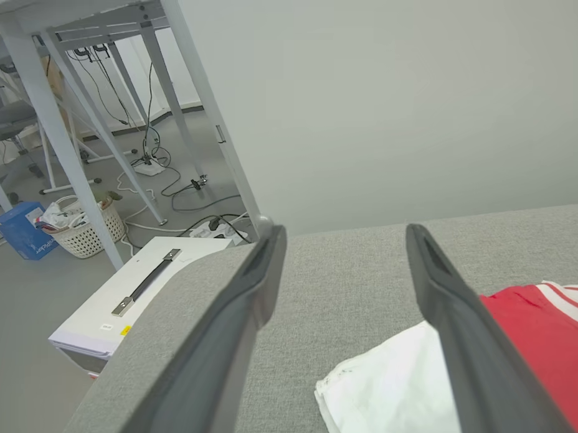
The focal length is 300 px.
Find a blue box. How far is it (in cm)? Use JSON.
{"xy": [27, 238], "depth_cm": 112.9}
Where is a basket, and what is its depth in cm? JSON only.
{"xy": [77, 238], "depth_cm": 106.1}
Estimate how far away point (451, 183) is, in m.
0.568
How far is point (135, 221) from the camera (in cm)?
127.6
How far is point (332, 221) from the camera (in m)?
0.660
